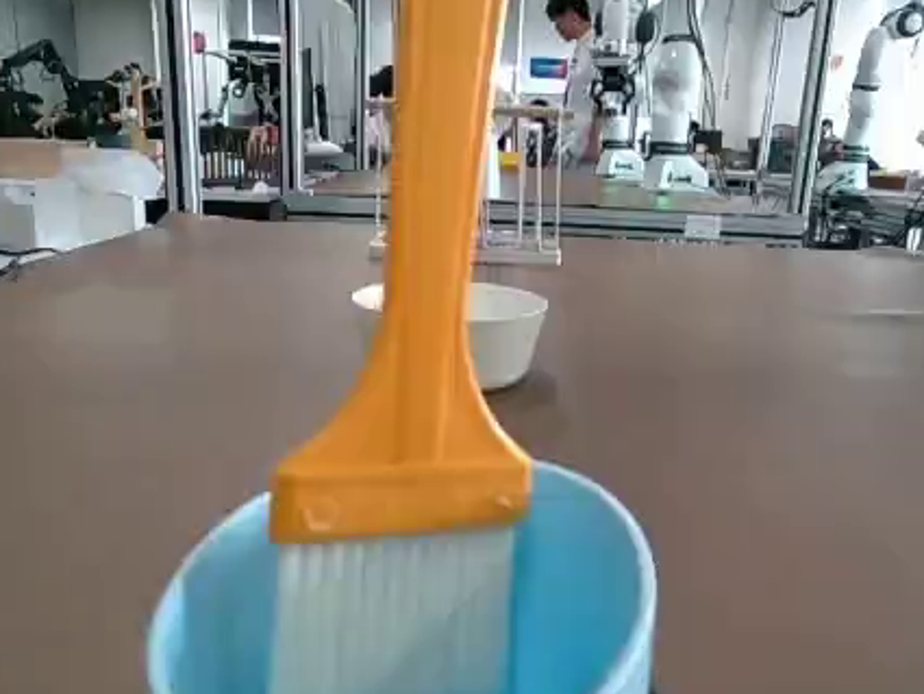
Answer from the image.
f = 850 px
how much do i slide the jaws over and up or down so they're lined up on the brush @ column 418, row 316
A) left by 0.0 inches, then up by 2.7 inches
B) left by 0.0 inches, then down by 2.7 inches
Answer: A) left by 0.0 inches, then up by 2.7 inches
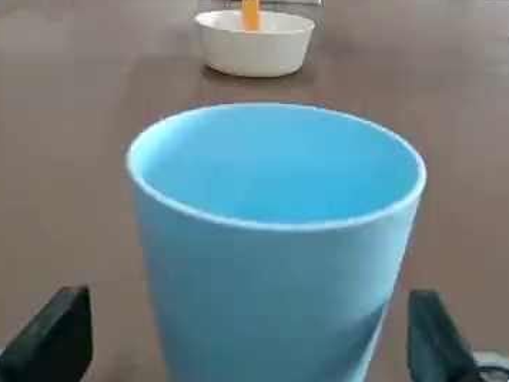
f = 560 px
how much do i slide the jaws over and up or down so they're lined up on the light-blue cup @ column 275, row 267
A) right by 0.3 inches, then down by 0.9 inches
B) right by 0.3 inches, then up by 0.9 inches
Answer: B) right by 0.3 inches, then up by 0.9 inches
